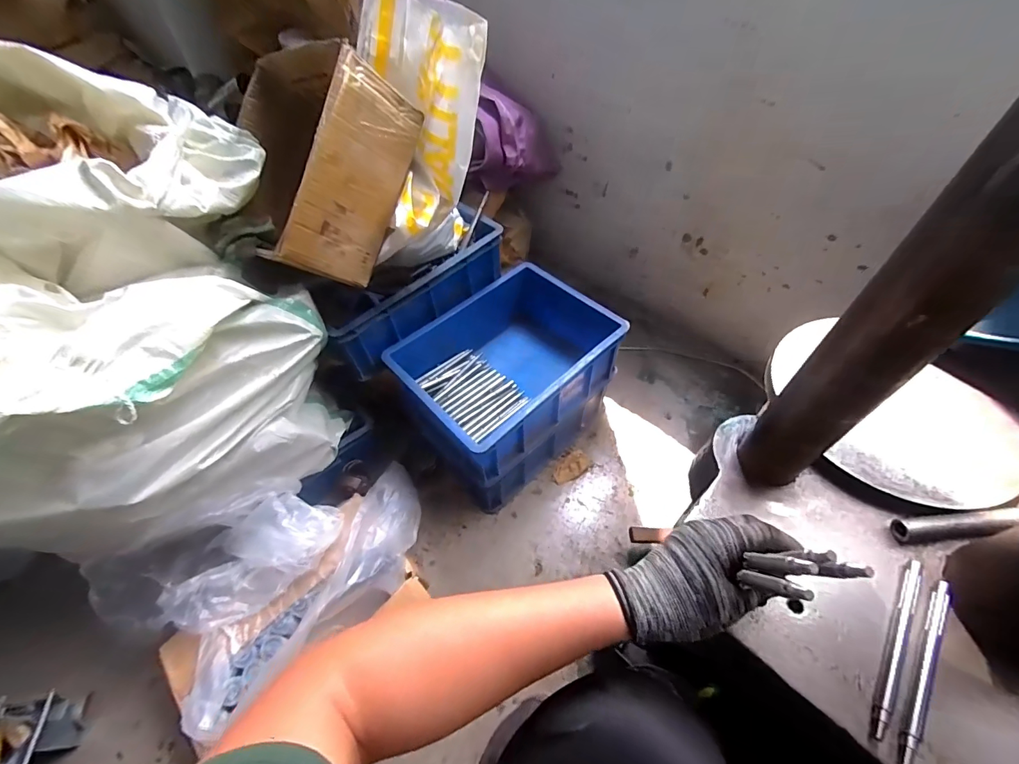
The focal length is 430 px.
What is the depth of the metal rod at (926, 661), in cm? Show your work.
Endpoints: (945, 580), (904, 763)
Real size ~ 16.1 cm
Size in pixels = sqrt((945 - 904)**2 + (763 - 580)**2) = 188 px
Depth = focal length * real size / size in pixels = 430 * 16.1 / 188 = 36.8 cm
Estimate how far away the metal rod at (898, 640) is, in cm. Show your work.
Endpoints: (915, 559), (875, 741)
Real size ~ 16.3 cm
Size in pixels = sqrt((915 - 875)**2 + (741 - 559)**2) = 186 px
Depth = focal length * real size / size in pixels = 430 * 16.3 / 186 = 37.7 cm
